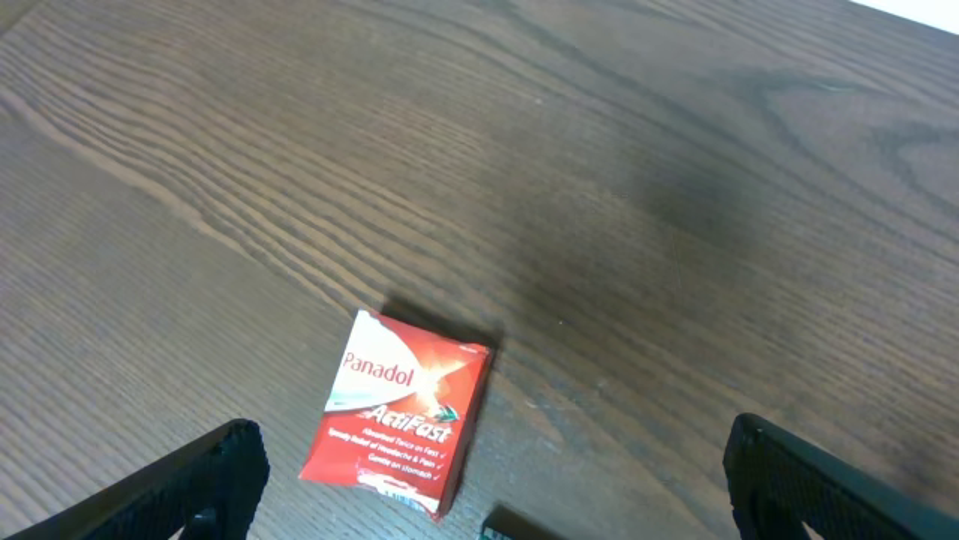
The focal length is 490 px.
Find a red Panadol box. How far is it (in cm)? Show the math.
Pixel: (394, 432)
Opposite edges: (375, 489), (423, 330)
Span in pixels = √((423 - 375)² + (489 - 330)²) = 166 px
Real span ≈ 7.7 cm
Distance = focal length · real span / span in pixels = 490 · 7.7 / 166 = 22.7 cm
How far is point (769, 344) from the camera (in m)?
0.26
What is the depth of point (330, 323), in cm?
28.4
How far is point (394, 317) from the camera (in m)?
0.28
